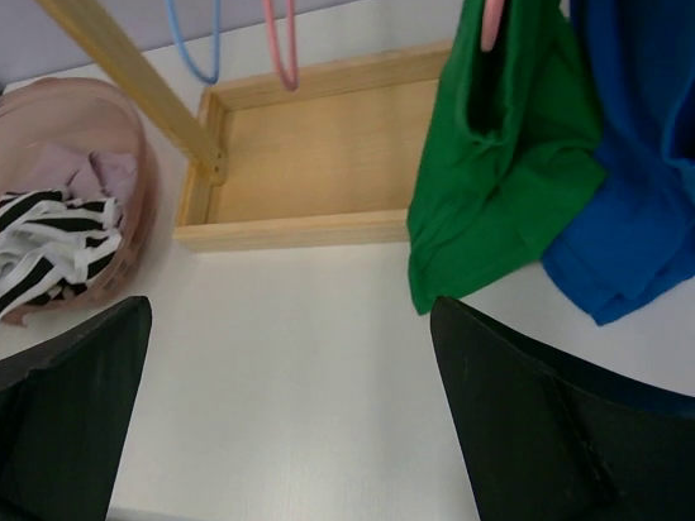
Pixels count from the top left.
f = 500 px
> what sideways move puts the gripper in line with the green garment at pixel 510,170? Give it in metres. Number only. Count right as positive.
0.211
> would 0.2m of forward travel leave the gripper short of the green garment at pixel 510,170
(Y/N)
Y.
